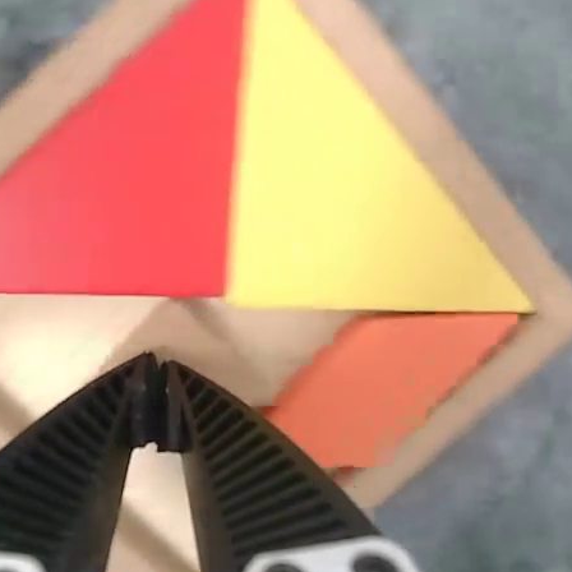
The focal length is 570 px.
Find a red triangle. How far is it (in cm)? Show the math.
Pixel: (115, 206)
Opposite edges: (60, 124), (216, 294)
Span in pixels = sqrt((216 - 60)^2 + (294 - 124)^2) = 231 px
Actual span: about 4.7 cm
Depth = focal length * actual span / span in pixels = 570 * 4.7 / 231 = 11.6 cm
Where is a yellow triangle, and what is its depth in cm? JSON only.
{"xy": [345, 225], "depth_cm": 12.4}
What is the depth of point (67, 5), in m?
0.118
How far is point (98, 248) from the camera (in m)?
0.120
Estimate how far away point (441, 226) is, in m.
0.125
